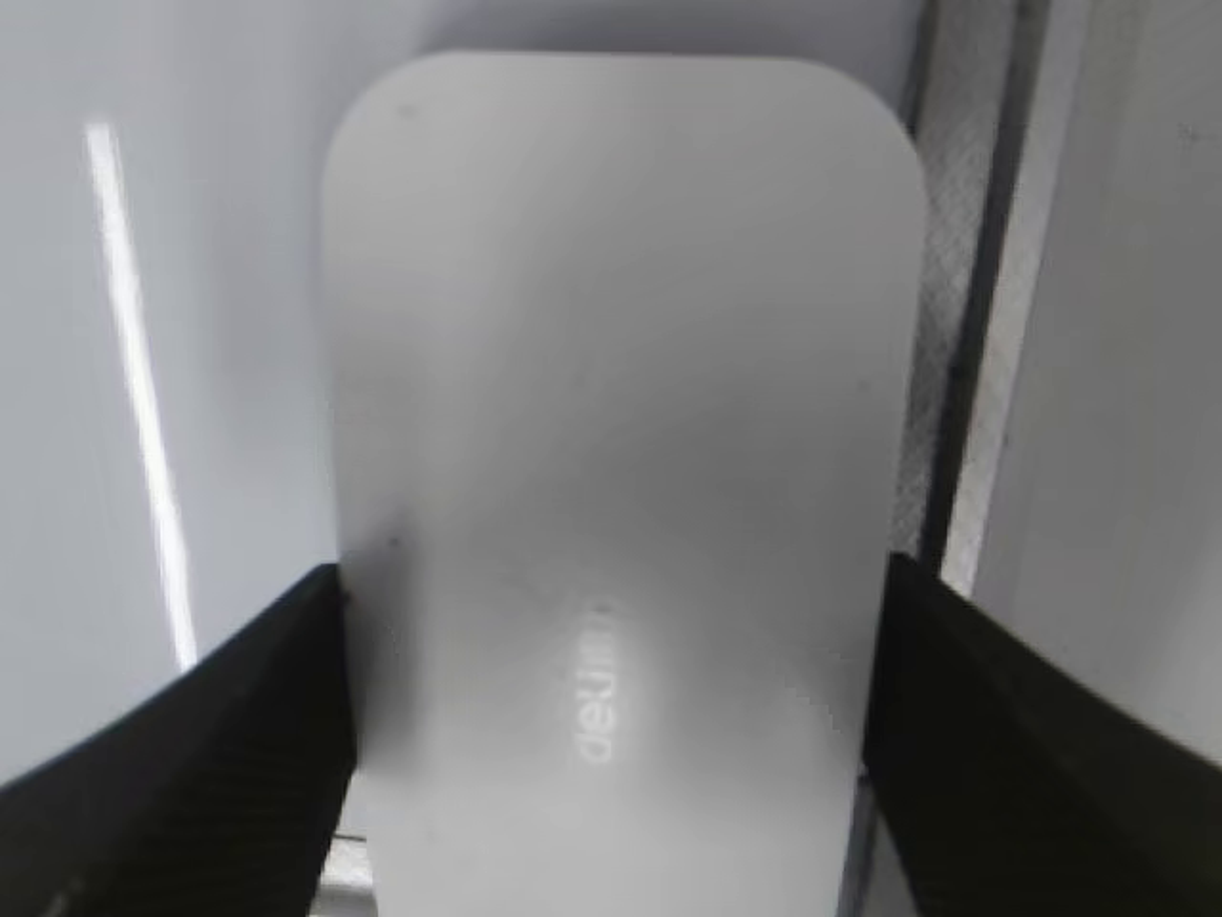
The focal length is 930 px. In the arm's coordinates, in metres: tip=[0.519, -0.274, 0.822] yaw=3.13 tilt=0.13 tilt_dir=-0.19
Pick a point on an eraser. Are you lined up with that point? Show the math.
Eraser: pixel (613, 478)
Where the gripper would land: (606, 620)
Gap right in the picture: about 0.002 m
Gap up in the picture: about 0.027 m
Picture right, in the arm's axes = (cos(yaw), sin(yaw)) = (cos(3.13), sin(3.13)) = (-1.000, 0.012)
Picture up, in the arm's axes = (-sin(yaw), cos(yaw)) = (-0.012, -1.000)
Move = gap right * picture right + gap up * picture up = 0.002 * (-1.000, 0.012) + 0.027 * (-0.012, -1.000) = (-0.002, -0.027) m
Target = tip + move = (0.519, -0.274) + (-0.002, -0.027) = (0.517, -0.301) m
Distance to move = sqrt((-0.002)^2 + (-0.027)^2) = 0.027 m
Lined up (within 0.02 m)? 0.027 >= 0.02, so no
